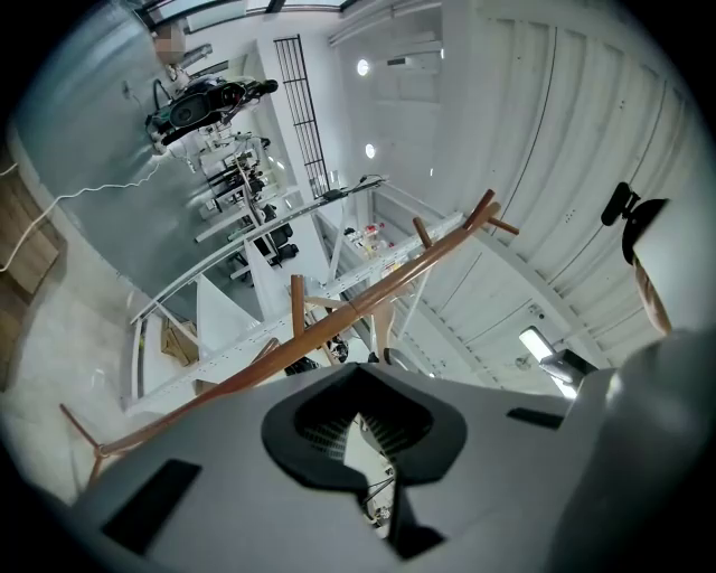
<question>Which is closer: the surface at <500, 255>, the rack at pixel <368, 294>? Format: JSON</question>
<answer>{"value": "rack at pixel <368, 294>"}</answer>
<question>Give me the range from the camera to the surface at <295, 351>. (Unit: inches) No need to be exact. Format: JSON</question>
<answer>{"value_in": 9}</answer>
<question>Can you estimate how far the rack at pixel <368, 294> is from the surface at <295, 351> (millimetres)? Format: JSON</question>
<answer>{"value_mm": 136}</answer>
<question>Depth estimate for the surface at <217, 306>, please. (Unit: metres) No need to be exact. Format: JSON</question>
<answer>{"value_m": 0.78}</answer>
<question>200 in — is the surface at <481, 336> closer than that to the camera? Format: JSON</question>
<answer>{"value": true}</answer>
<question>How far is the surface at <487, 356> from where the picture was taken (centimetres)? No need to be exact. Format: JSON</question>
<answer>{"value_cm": 220}</answer>
